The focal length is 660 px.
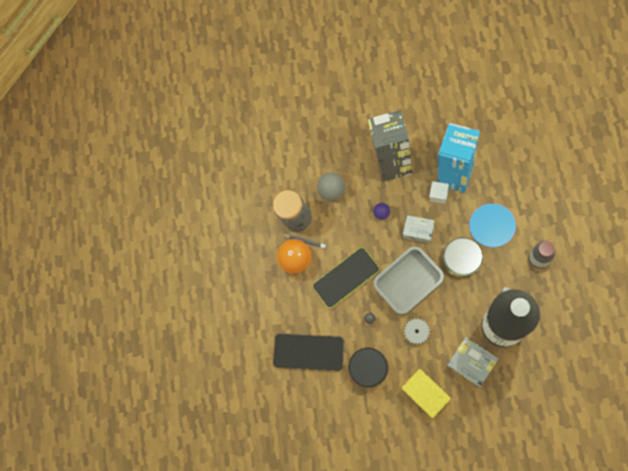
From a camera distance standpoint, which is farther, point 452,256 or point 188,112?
point 188,112

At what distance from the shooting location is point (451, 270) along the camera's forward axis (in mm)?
1430

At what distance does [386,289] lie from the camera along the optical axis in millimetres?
1476

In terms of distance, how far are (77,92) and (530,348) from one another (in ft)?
4.284

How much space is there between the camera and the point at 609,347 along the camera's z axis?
136.7 cm

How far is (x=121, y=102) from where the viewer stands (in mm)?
1720

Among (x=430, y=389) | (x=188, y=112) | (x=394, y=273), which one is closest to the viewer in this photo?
(x=430, y=389)

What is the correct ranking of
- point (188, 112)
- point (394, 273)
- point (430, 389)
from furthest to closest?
point (188, 112)
point (394, 273)
point (430, 389)

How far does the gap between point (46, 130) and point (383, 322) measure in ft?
3.348

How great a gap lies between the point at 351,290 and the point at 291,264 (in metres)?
0.149

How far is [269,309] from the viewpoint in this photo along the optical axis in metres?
1.516

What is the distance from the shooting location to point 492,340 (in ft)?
4.484

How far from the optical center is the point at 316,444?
1426mm

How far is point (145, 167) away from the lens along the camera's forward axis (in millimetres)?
1662

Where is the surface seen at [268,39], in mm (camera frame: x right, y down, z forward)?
(-117, -503, 1687)

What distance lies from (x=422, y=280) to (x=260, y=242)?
0.389m

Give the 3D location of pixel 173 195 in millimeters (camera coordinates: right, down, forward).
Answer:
(-349, -99, 1629)

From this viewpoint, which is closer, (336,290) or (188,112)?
(336,290)

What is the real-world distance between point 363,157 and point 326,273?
29.3 centimetres

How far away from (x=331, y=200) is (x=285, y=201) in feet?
0.434

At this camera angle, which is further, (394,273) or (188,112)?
(188,112)

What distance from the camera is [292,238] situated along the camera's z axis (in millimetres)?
1540

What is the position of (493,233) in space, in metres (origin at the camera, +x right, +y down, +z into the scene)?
(0.399, -0.005, 1.463)
